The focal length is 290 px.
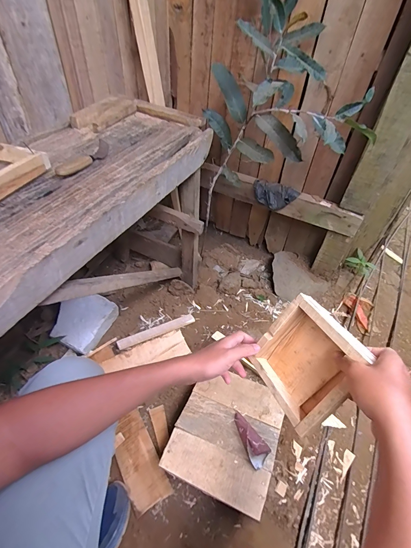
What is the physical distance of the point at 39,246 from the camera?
0.453 meters

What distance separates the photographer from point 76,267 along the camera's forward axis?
1.703 ft

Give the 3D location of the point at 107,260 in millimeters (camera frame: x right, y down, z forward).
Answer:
(-434, -58, 1276)

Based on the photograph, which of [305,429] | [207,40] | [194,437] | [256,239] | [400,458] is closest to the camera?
[400,458]

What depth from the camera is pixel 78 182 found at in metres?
0.574

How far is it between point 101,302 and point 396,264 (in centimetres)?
132.9

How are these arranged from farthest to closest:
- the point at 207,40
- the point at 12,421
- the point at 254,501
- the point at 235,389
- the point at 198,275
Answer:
the point at 198,275 > the point at 207,40 > the point at 235,389 > the point at 254,501 > the point at 12,421

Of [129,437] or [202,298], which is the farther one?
[202,298]

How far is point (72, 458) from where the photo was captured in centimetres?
40.9

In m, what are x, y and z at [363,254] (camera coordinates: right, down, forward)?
(0.634, -0.080, 1.161)

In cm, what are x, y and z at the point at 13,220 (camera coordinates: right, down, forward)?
(-32.3, -9.0, 48.6)

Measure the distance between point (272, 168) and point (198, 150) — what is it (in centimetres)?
44.2

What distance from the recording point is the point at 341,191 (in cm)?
103.1

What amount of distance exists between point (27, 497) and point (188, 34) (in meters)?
1.199

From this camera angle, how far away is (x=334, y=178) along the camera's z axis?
3.366 feet

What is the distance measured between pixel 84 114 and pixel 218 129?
37.2cm

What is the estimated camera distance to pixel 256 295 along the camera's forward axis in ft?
3.799

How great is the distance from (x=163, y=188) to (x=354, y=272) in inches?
36.85

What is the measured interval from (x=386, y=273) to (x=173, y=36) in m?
1.254

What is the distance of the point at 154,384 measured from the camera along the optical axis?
0.427 m

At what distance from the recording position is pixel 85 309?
3.377 feet

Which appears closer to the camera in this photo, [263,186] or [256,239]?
[263,186]

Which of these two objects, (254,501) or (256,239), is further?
(256,239)
